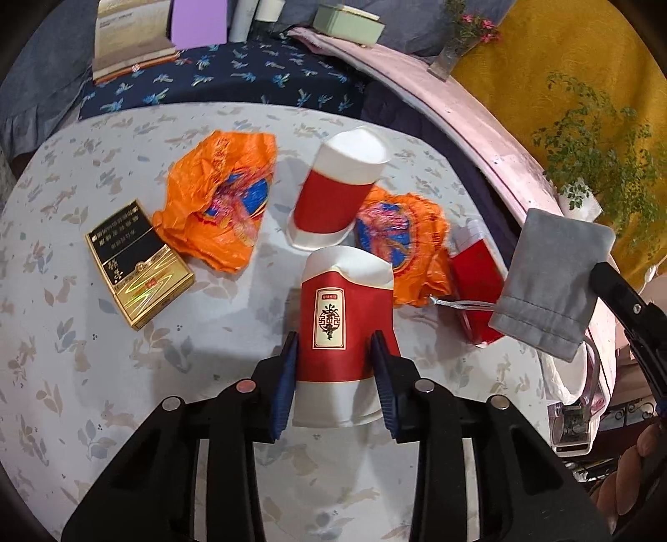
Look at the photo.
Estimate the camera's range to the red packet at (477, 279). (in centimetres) 21.2
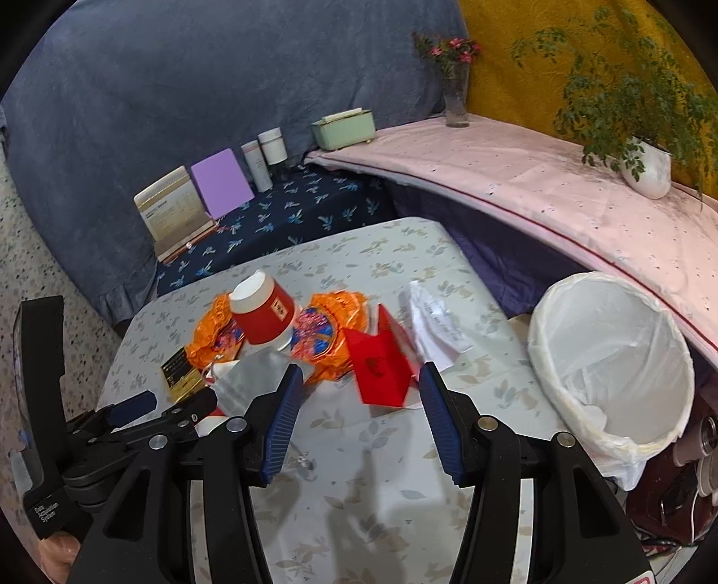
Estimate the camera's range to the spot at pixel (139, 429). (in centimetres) 9.4
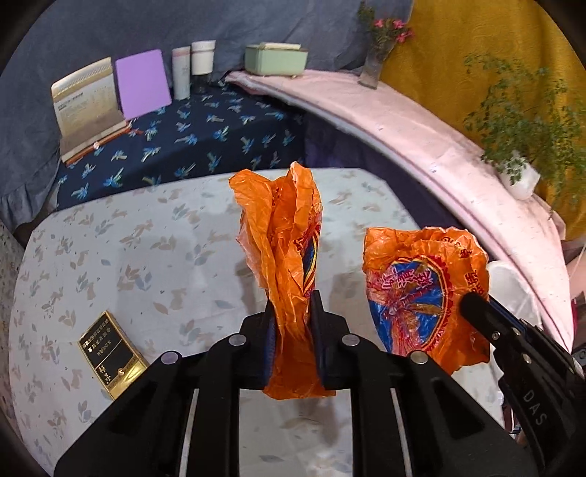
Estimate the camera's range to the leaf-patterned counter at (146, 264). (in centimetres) 21.2
